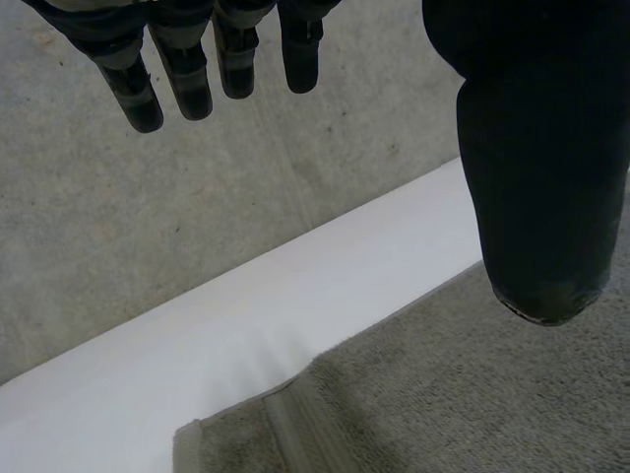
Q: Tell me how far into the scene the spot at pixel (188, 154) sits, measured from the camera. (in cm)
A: 60.7 centimeters or so.
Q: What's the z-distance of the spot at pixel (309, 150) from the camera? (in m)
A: The camera is 0.679 meters from the spot at pixel (309, 150).
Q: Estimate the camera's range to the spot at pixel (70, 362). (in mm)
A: 546 millimeters, roughly.
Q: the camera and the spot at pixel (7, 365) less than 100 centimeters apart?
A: Yes
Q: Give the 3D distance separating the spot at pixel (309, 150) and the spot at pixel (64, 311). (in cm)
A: Just about 46.7 centimeters.
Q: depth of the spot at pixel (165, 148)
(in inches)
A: Around 23.4 inches.
